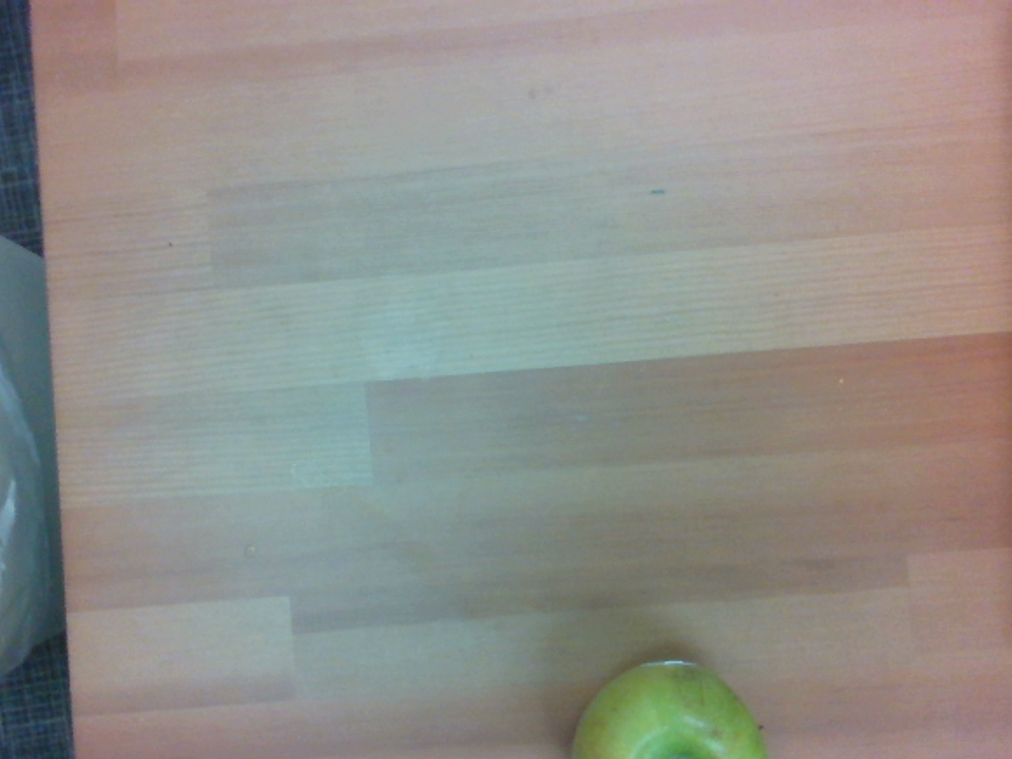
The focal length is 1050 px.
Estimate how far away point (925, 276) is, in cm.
42.3
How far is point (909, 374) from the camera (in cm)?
42.1
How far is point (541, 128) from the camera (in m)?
0.431
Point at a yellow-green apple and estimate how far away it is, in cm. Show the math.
Location: (672, 751)
Edges: (573, 748), (765, 748)
Size in pixels = 765 - 573 = 192 px
Physical size ≈ 6.7 cm
Distance from the camera = focal length × physical size / size in pixels = 1050 × 6.7 / 192 = 36.6 cm
